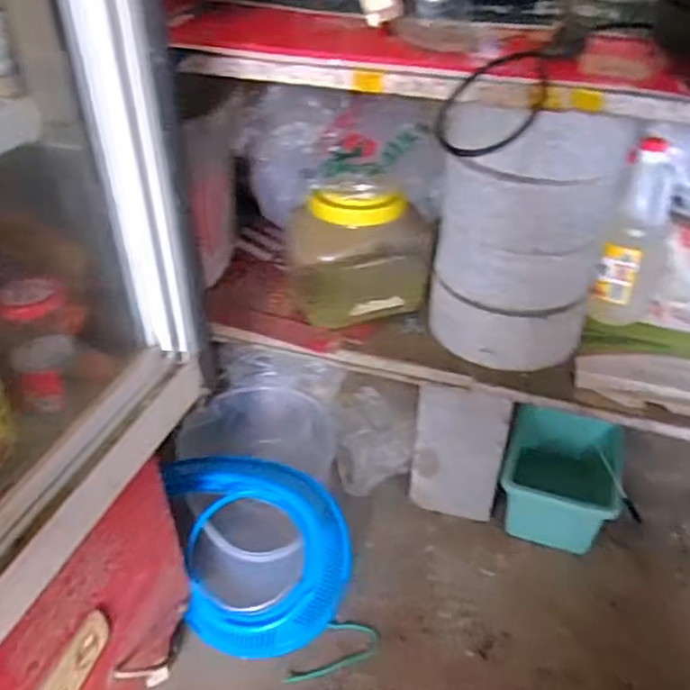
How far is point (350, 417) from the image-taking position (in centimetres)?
100.4

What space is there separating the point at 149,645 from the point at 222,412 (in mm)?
421

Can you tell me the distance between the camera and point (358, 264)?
830mm

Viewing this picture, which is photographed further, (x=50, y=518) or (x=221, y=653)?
(x=221, y=653)

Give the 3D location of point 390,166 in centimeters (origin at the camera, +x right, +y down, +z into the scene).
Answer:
(5.2, -20.5, 77.9)

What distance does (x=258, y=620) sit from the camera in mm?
850

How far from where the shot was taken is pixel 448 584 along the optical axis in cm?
95.0

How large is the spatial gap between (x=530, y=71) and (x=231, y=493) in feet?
2.018

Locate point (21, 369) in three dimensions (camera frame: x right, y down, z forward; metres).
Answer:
(-0.282, 0.022, 0.593)

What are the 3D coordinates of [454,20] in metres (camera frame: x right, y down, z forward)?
(0.124, -0.367, 0.770)

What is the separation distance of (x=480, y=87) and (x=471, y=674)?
2.309 ft

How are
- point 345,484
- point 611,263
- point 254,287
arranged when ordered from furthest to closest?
point 345,484 > point 254,287 > point 611,263

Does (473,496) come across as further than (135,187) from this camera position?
Yes

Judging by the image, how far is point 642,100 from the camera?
22.86 inches

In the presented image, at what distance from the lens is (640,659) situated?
0.917 m

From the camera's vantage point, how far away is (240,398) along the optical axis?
3.658ft

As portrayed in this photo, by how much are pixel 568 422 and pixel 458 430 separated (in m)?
0.214

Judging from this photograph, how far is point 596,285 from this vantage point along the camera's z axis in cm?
87.3

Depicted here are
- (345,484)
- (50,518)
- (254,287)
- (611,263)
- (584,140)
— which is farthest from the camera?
(345,484)

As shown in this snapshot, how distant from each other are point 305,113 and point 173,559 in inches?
22.93

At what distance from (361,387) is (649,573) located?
0.520 meters

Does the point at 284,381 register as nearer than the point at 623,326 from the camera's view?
No

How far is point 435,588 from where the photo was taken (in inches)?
37.24
